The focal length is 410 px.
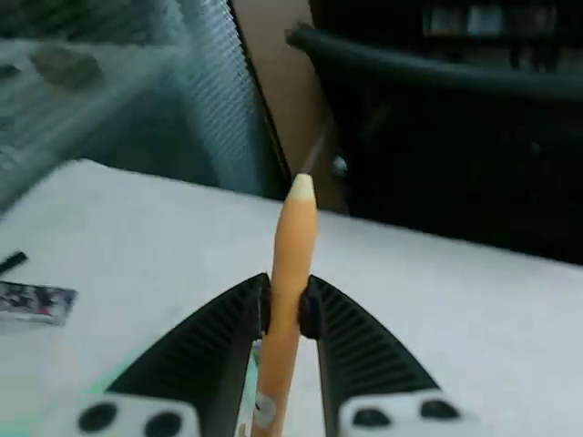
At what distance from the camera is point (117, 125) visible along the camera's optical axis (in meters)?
0.844

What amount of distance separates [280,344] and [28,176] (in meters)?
0.676

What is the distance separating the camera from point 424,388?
87 millimetres

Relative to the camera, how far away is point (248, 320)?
0.111 metres

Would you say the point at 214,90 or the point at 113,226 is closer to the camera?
the point at 113,226

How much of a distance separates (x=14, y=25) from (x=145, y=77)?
0.914 feet

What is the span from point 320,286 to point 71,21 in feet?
2.636

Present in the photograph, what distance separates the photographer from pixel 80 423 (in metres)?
0.072

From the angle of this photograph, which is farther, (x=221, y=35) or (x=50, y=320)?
(x=221, y=35)

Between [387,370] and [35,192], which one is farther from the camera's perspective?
[35,192]

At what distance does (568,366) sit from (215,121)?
0.946m

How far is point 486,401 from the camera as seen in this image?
1.176ft

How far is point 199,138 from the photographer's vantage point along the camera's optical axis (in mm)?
1074

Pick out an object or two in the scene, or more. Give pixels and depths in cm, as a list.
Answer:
- small printed card (36, 301): 47.6 cm
- pencil (290, 263): 13.4 cm

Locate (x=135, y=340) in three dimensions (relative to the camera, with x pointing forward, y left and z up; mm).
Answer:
(438, 175, -129)

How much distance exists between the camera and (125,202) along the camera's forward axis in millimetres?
587

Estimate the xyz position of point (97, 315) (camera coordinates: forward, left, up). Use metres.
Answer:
(0.464, 0.229, -0.109)

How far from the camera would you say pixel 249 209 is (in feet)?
1.803
